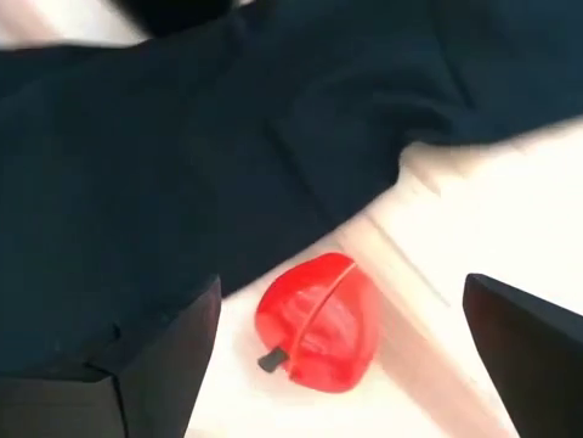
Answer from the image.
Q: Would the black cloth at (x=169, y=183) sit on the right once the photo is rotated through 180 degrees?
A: Yes
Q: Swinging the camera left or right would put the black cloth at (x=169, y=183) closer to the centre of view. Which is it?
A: Left
